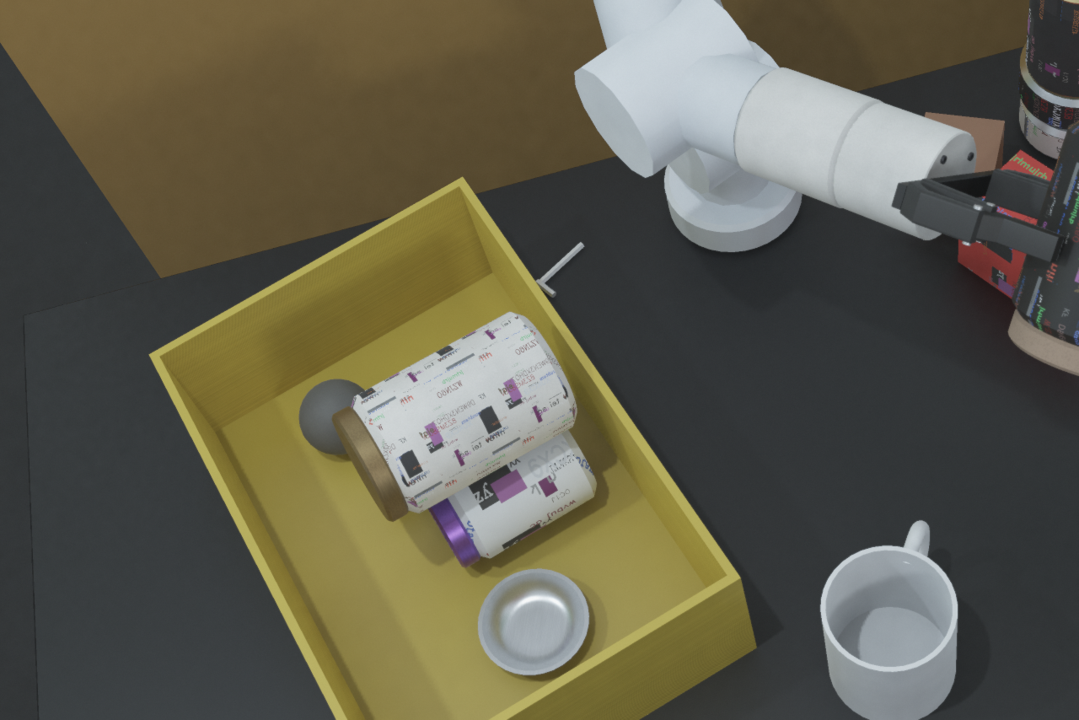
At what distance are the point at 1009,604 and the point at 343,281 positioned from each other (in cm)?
52.4

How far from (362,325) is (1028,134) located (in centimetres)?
52.8

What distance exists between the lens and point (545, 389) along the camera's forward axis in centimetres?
117.3

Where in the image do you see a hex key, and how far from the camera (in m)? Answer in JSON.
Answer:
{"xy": [556, 269], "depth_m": 1.393}

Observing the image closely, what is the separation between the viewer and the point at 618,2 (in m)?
1.08

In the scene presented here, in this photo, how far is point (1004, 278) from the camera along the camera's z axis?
1295 millimetres

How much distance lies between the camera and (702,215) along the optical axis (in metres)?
1.35

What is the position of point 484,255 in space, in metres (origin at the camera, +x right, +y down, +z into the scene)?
(-0.043, -0.080, 1.382)

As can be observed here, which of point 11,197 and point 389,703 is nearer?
point 389,703

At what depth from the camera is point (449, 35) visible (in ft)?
5.70

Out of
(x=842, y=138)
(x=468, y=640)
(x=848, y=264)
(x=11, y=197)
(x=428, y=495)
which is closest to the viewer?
(x=842, y=138)

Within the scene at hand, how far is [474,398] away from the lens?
1164 millimetres

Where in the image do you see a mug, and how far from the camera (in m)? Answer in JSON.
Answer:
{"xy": [891, 630], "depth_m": 1.196}

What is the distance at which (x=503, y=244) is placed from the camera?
1.27m

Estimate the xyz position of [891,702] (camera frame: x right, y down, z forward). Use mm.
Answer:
(223, 217, 1133)

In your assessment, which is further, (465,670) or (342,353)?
(342,353)

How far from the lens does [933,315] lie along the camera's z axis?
1314mm

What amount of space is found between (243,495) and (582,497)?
0.25 metres

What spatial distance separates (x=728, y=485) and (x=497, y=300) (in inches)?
9.57
